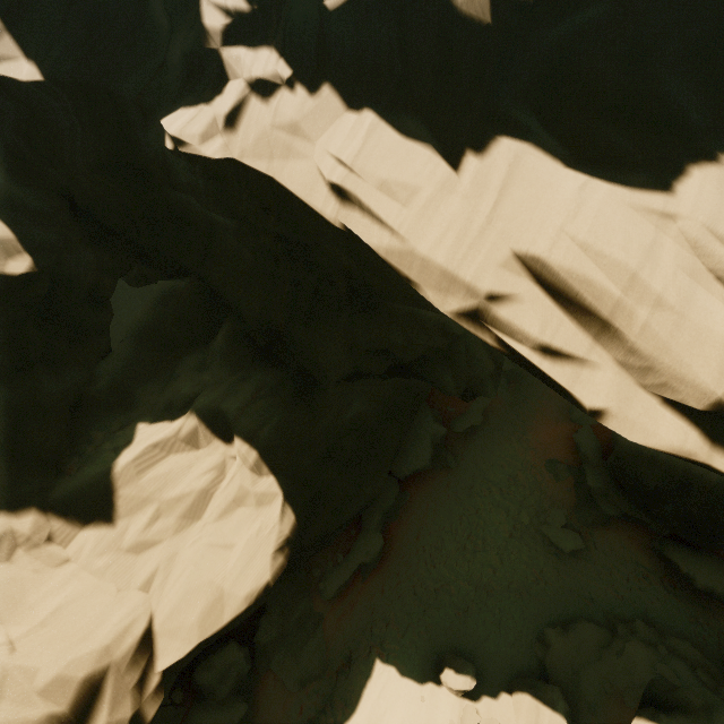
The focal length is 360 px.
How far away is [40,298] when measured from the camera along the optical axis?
1101 centimetres

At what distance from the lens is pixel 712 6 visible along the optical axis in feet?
20.6

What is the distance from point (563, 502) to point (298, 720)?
15039 mm

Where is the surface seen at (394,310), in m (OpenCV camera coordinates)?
(1.09, -1.75, 12.29)

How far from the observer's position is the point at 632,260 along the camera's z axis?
5.79 meters

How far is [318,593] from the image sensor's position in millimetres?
14242

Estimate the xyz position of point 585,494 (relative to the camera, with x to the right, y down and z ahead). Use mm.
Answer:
(11582, 6891, 18766)

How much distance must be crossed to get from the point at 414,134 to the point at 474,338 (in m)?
7.38

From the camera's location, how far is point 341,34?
784 centimetres

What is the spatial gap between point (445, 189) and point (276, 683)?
16.0 metres

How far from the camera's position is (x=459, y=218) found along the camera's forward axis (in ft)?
22.5

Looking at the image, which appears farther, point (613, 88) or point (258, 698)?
point (258, 698)

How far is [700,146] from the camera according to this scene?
21.2 ft

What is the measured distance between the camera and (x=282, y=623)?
13.2m

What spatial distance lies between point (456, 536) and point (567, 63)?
681 inches

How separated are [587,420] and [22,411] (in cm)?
2569

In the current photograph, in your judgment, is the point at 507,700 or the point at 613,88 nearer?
the point at 613,88

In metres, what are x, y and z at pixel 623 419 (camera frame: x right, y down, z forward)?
(4.31, 0.94, 5.96)

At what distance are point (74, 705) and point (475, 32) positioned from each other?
16320 millimetres

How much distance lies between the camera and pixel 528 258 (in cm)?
637

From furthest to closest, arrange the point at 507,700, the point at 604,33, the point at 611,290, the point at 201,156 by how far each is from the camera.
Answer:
the point at 507,700, the point at 201,156, the point at 604,33, the point at 611,290

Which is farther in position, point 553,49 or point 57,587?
point 57,587

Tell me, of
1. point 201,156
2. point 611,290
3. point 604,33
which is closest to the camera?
point 611,290
